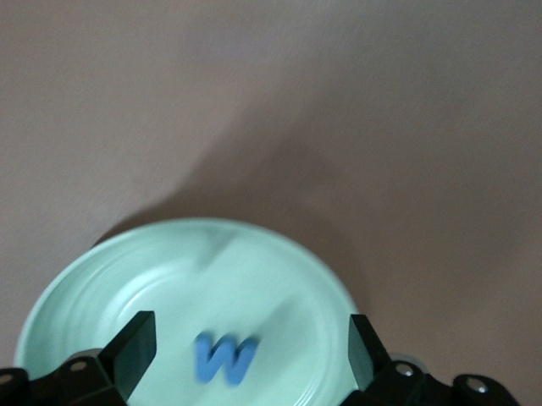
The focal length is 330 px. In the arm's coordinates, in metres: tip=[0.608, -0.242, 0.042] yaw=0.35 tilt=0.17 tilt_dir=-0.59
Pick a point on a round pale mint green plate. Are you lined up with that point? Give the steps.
Round pale mint green plate: at (221, 278)
Spot straight below the gripper: (250, 289)
Offset right in the picture ≈ -0.018 m
Offset up in the picture ≈ 0.009 m
Picture right, in the arm's axes = (cos(yaw), sin(yaw)) = (cos(0.35), sin(0.35)) = (0.939, 0.343)
Picture up, in the arm's axes = (-sin(yaw), cos(yaw)) = (-0.343, 0.939)
Move = offset right × picture right + offset up × picture up = -0.018 × (0.939, 0.343) + 0.009 × (-0.343, 0.939) = (-0.020, 0.002) m
New position = tip + move = (0.608, -0.242) + (-0.020, 0.002) = (0.588, -0.240) m
Length of the move = √((-0.020)² + 0.002²) = 0.02010 m
Lined up (within 0.02 m)? 0.02010 ≥ 0.02, so no
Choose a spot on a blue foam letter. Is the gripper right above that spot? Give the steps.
Blue foam letter: at (235, 359)
Spot straight below the gripper: (250, 289)
Offset right in the picture ≈ -0.012 m
Offset up in the picture ≈ -0.047 m
Picture right, in the arm's axes = (cos(yaw), sin(yaw)) = (cos(0.35), sin(0.35)) = (0.939, 0.343)
Picture up, in the arm's axes = (-sin(yaw), cos(yaw)) = (-0.343, 0.939)
Move = offset right × picture right + offset up × picture up = -0.012 × (0.939, 0.343) + (-0.047) × (-0.343, 0.939) = (0.005, -0.048) m
New position = tip + move = (0.608, -0.242) + (0.005, -0.048) = (0.613, -0.290) m
Length of the move = √(0.005² + (-0.048)²) = 0.048 m
Lined up (within 0.02 m)? 0.048 ≥ 0.02, so no
